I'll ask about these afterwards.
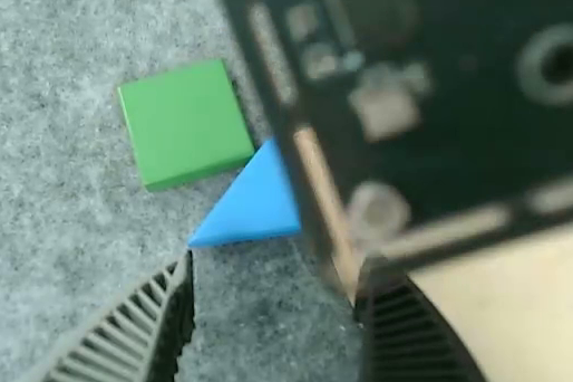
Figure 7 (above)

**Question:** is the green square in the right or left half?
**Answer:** left

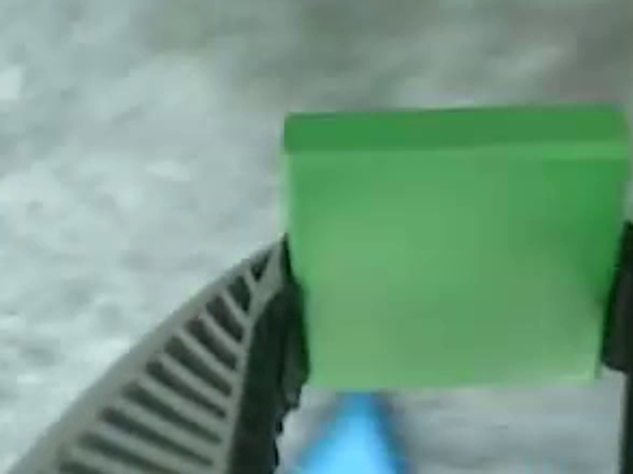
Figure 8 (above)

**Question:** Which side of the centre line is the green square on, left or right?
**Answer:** right

